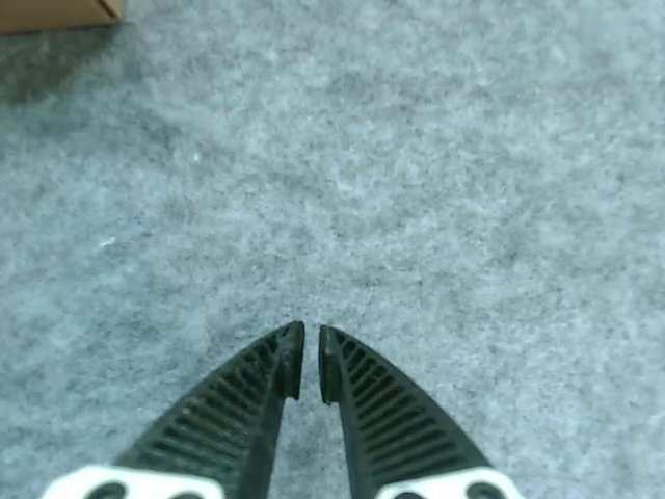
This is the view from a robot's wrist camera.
lens-to-spot at [425, 424] distance	8.9 centimetres
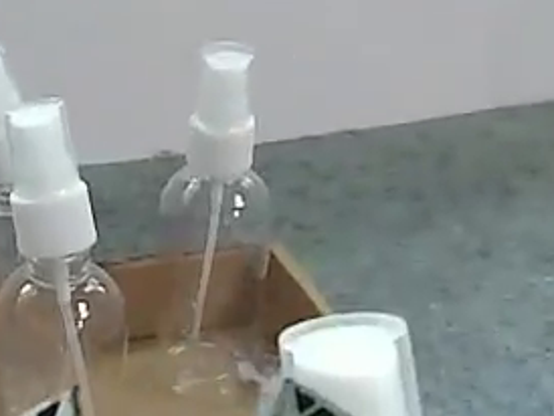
lens-to-spot at [399, 63] distance	56.2 centimetres
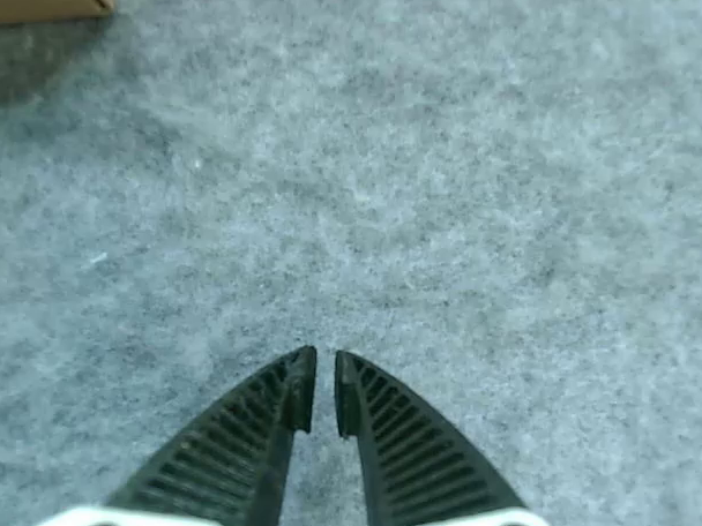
lens-to-spot at [394, 330] distance	13.6 centimetres
